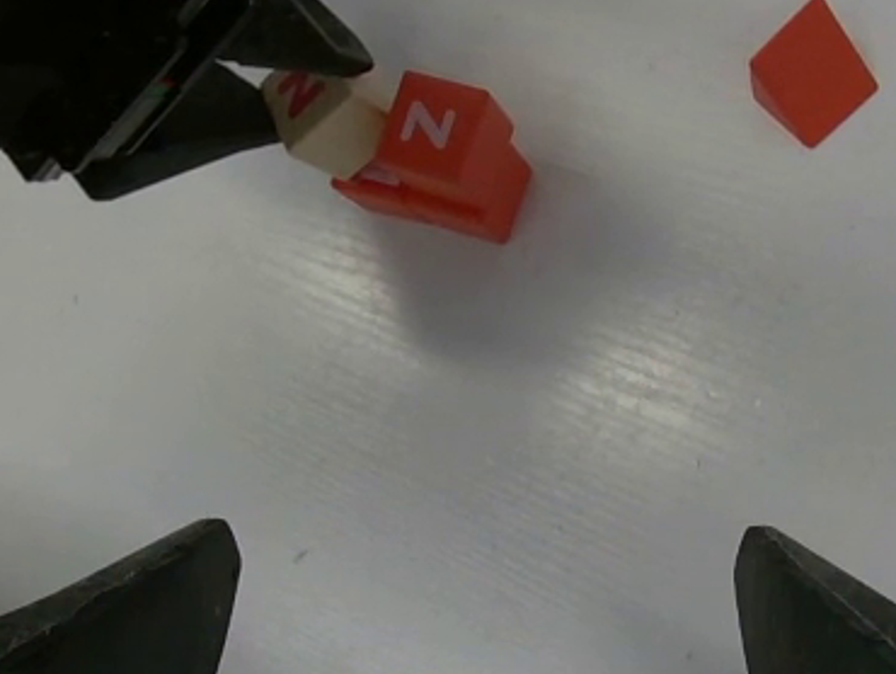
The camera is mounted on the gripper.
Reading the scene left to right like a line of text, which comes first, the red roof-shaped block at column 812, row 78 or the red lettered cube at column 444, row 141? The red lettered cube
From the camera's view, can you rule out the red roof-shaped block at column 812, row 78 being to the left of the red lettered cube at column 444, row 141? Yes
